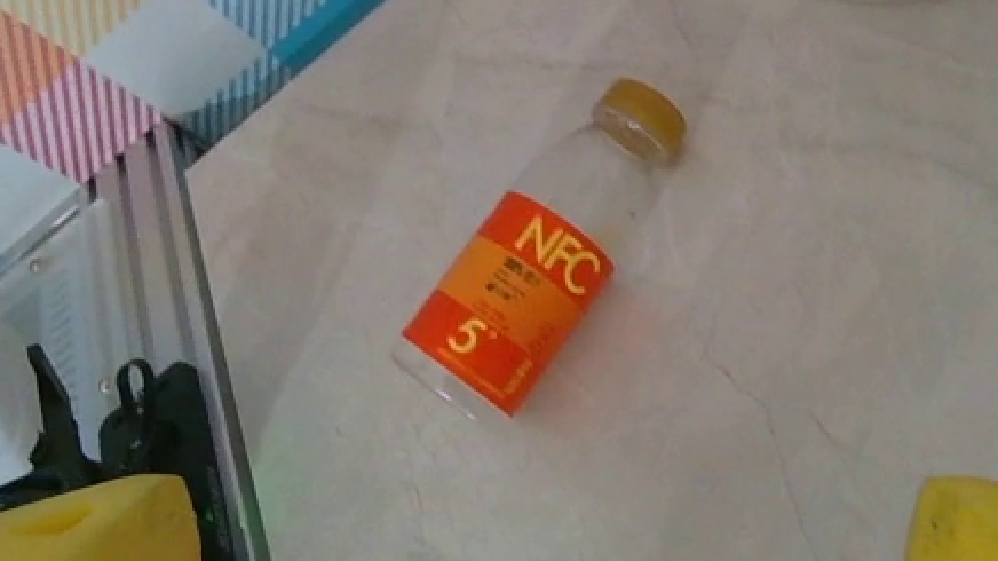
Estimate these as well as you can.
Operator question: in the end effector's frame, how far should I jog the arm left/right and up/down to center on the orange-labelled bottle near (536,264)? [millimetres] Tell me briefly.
Shift 3 millimeters left and 113 millimeters down.
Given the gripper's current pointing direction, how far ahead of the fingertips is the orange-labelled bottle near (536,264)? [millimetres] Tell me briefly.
About 239 millimeters along the axis.
